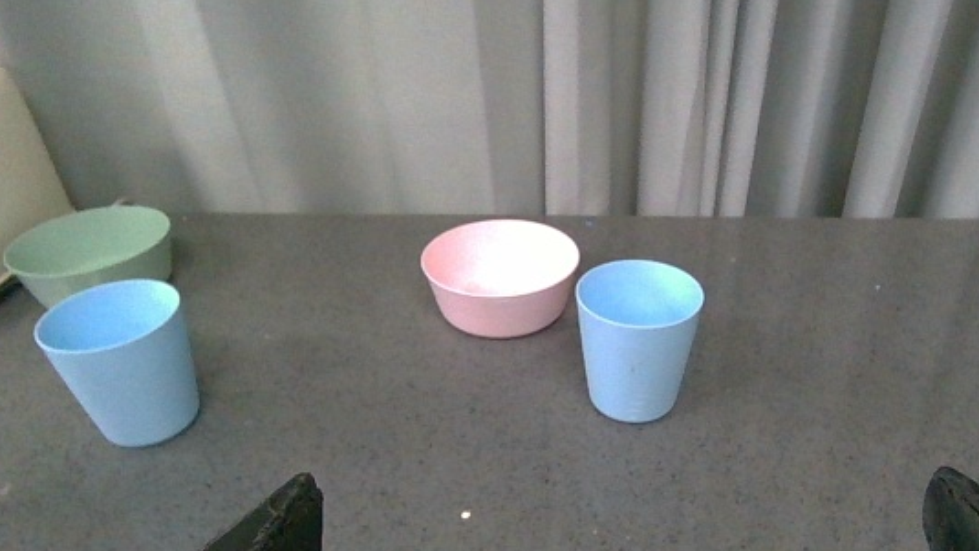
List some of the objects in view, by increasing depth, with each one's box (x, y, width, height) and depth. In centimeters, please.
light blue cup: [35, 280, 164, 167], 40.8 cm
light blue cup: [576, 260, 129, 163], 49.0 cm
pink bowl: [421, 220, 159, 119], 61.9 cm
green bowl: [4, 205, 168, 103], 62.8 cm

